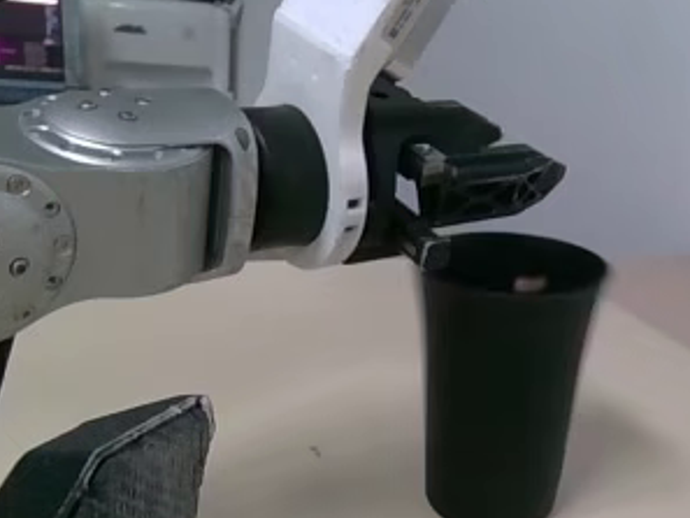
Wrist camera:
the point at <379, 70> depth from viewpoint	30.5 centimetres
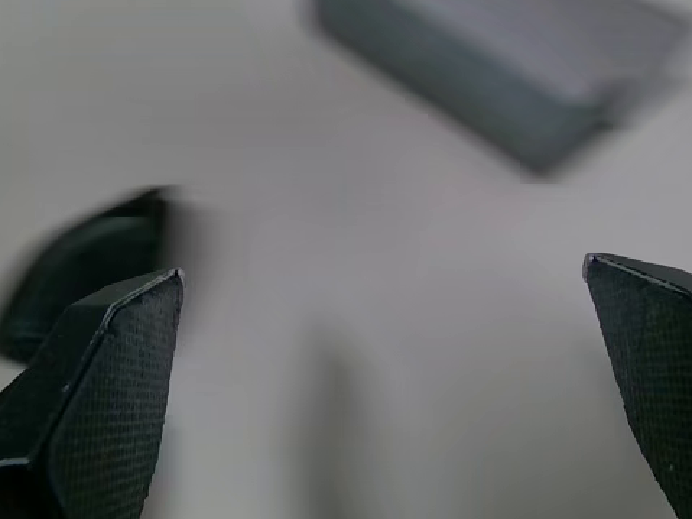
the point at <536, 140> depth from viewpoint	24.4 centimetres
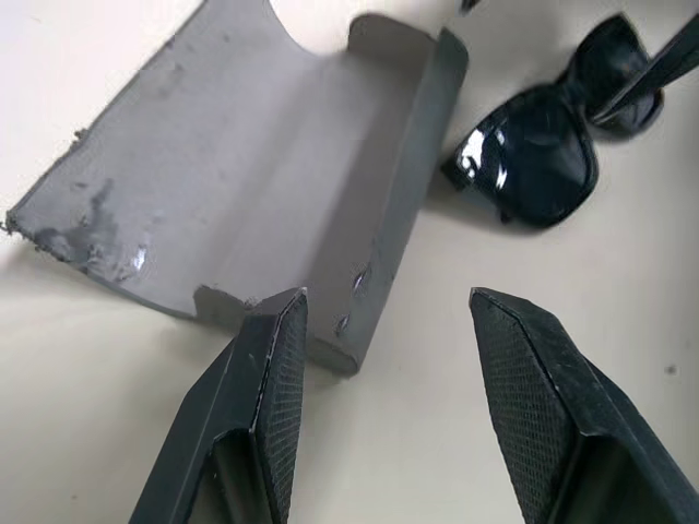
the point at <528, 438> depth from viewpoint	7.2 centimetres
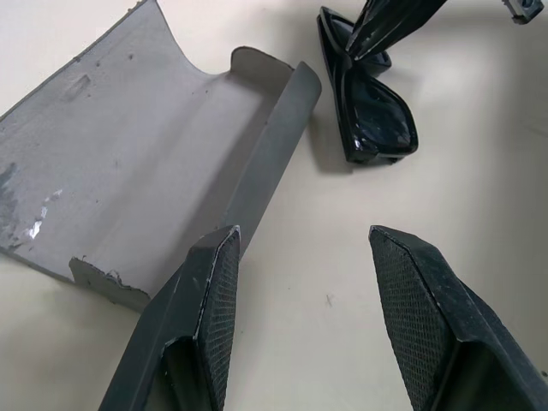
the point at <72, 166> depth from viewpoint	15.9 centimetres
